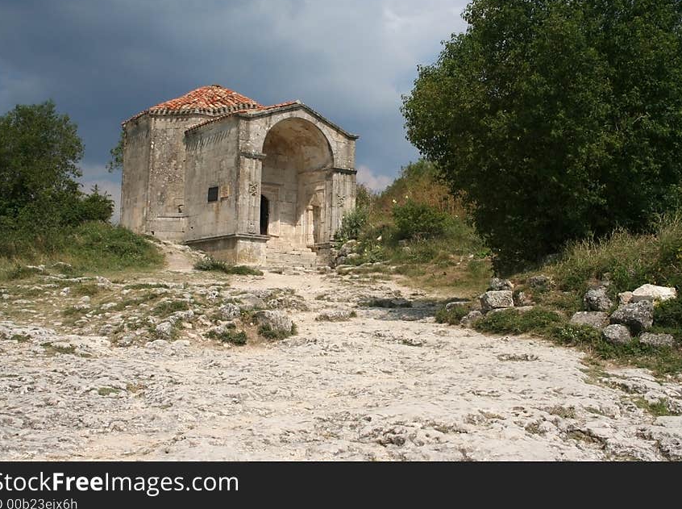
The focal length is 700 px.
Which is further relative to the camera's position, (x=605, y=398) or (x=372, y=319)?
(x=372, y=319)

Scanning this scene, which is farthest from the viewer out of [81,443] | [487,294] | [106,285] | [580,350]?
[106,285]

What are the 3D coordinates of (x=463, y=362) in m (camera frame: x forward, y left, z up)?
(8.39, -1.46, -1.29)

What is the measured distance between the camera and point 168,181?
24117mm

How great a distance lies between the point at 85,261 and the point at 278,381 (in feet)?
38.7

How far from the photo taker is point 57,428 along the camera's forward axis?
220 inches

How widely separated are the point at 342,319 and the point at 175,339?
3.24 meters

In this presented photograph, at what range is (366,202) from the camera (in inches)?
1248

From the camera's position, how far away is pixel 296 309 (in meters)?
12.6

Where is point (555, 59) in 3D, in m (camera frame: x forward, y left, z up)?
(11.52, -3.53, 3.20)

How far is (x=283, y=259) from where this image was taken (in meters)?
23.3

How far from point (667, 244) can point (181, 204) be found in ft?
56.4

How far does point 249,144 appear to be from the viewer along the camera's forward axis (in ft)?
72.7

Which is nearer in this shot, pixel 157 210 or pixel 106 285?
pixel 106 285

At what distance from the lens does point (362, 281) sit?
18224 mm

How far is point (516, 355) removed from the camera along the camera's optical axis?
8570mm

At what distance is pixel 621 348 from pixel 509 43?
6989 millimetres

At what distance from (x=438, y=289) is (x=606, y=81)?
6.96 metres

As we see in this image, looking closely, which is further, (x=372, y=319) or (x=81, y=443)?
(x=372, y=319)

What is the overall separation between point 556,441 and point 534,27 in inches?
359

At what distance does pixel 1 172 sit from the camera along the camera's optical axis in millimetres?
21668

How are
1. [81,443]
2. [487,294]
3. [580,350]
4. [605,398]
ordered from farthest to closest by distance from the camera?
[487,294] > [580,350] > [605,398] > [81,443]

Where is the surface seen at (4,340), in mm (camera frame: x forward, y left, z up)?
(9032, 4346, -1114)
